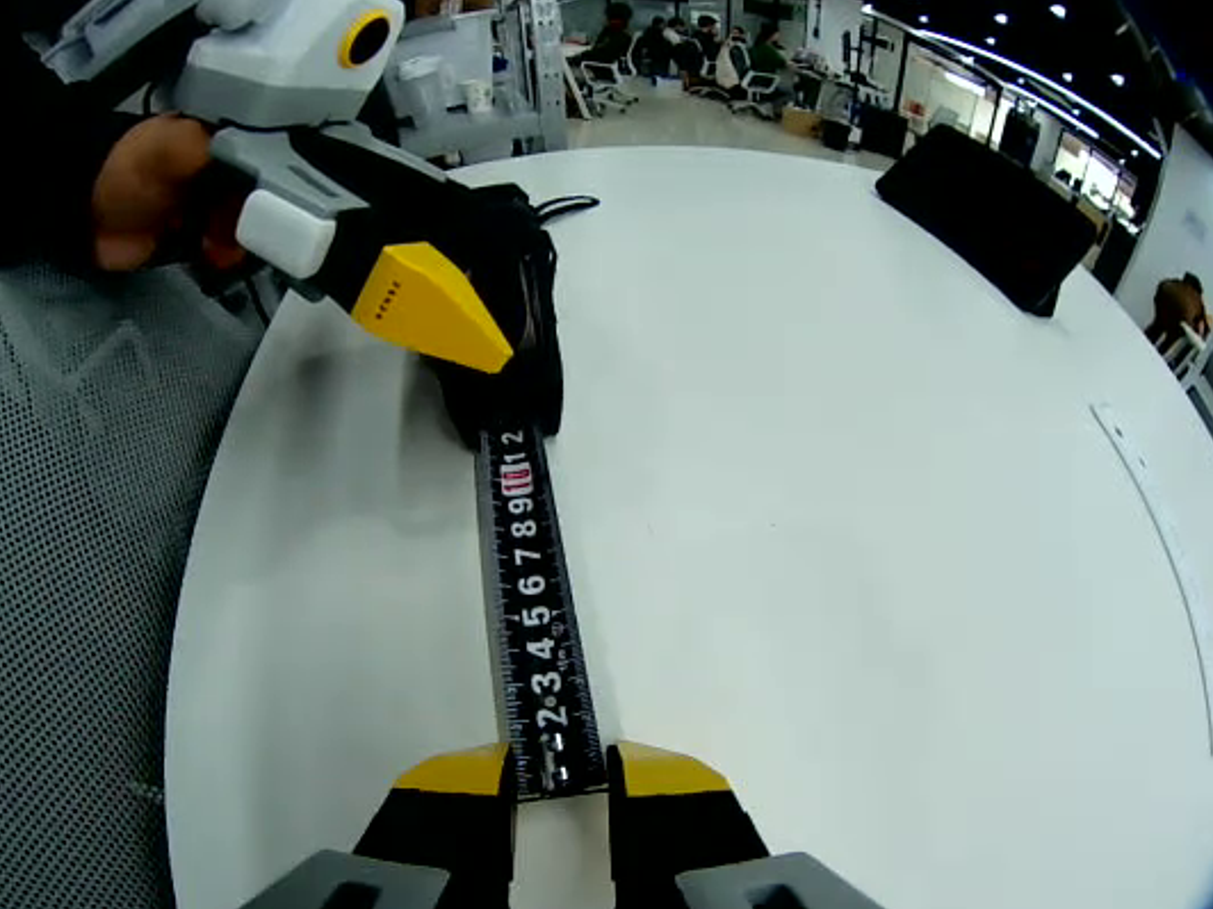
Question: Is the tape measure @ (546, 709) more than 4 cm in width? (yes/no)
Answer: No.

